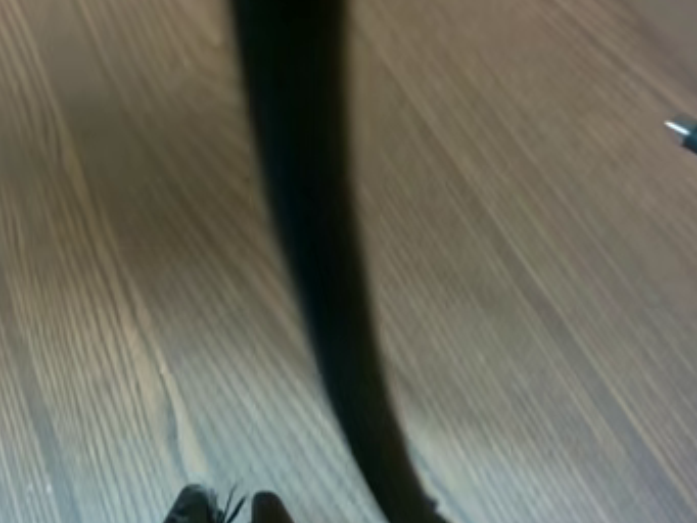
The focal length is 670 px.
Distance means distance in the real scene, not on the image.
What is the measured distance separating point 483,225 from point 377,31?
0.524 feet

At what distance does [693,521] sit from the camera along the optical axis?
0.36m

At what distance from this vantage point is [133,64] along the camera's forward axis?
449 mm

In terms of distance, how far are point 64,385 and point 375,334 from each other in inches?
7.11

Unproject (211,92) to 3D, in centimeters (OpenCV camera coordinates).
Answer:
(-9.3, -11.4, 44.3)

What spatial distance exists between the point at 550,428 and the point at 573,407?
0.057 feet

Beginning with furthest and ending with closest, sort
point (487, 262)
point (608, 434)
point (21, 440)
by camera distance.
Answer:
point (487, 262), point (608, 434), point (21, 440)

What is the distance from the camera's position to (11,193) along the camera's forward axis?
15.92 inches

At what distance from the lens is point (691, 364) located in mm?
391

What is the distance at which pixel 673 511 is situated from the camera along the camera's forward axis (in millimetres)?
359

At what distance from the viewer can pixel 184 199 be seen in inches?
16.15

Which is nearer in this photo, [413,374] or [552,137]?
[413,374]

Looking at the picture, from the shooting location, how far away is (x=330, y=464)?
0.35 m

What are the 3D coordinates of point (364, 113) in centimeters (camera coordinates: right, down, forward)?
(0.9, -9.7, 44.3)

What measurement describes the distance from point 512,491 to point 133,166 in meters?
0.29

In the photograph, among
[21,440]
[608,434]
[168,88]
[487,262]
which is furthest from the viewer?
[168,88]

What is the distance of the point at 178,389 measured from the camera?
0.36 meters

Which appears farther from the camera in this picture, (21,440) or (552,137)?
(552,137)

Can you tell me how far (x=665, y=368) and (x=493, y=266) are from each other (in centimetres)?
10.5

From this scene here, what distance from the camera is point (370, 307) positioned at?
0.39 metres

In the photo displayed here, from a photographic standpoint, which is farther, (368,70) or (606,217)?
(368,70)

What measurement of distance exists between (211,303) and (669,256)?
0.27 m

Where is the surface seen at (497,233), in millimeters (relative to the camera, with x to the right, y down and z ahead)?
(86, -16, 414)
